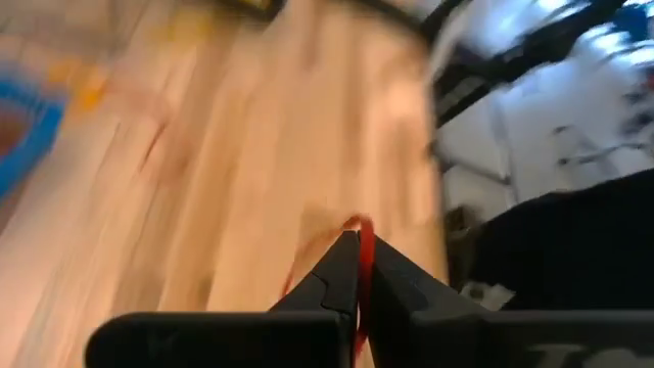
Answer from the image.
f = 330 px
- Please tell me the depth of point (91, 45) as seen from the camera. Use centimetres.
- 36.7 centimetres
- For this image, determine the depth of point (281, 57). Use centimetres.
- 49.7 centimetres
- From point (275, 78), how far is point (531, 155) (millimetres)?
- 2576 millimetres
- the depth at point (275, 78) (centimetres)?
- 47.5 centimetres
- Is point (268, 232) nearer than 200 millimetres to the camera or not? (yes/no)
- no
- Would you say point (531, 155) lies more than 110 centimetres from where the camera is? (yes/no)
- yes
